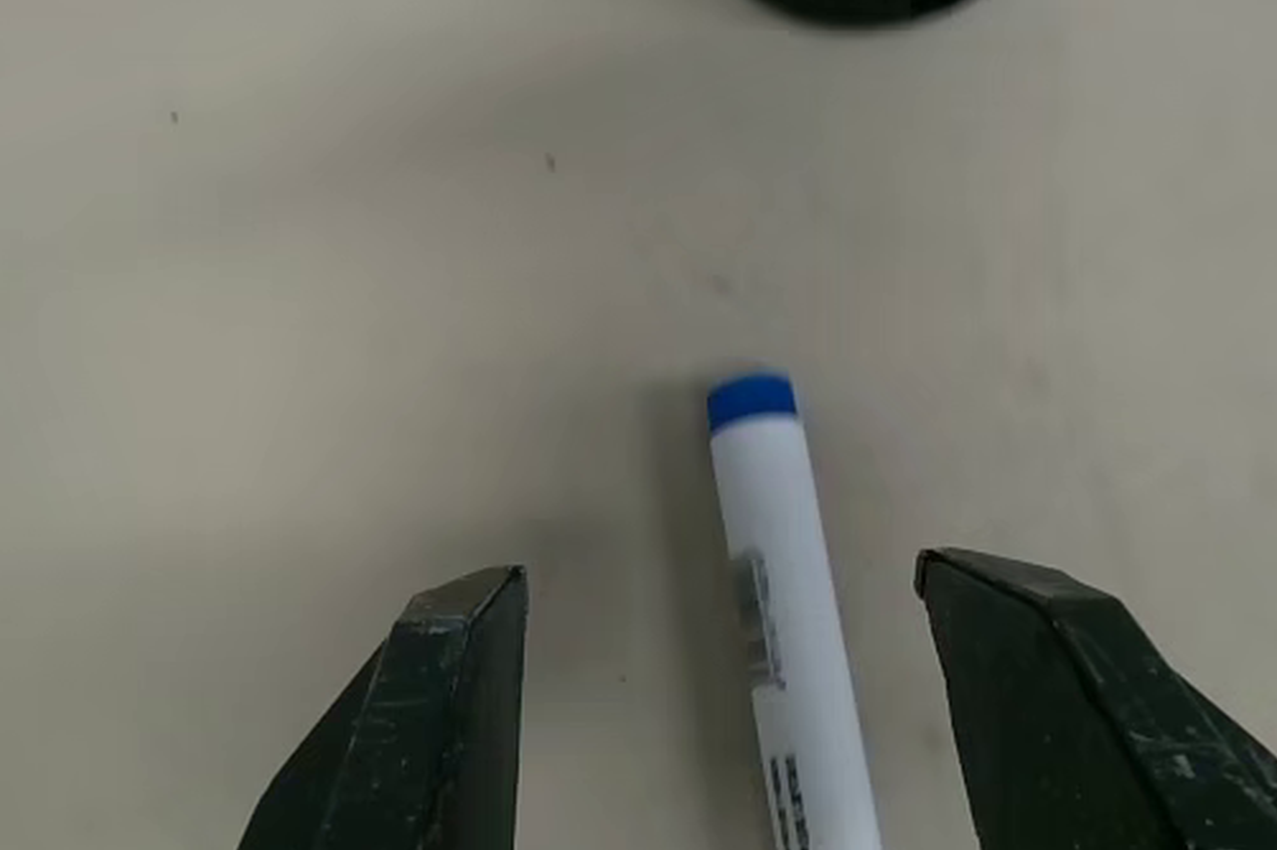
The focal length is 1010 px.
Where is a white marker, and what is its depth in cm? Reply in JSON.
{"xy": [825, 828], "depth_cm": 12.9}
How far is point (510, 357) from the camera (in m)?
0.16
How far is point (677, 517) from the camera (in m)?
0.15
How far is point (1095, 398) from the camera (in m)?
0.15
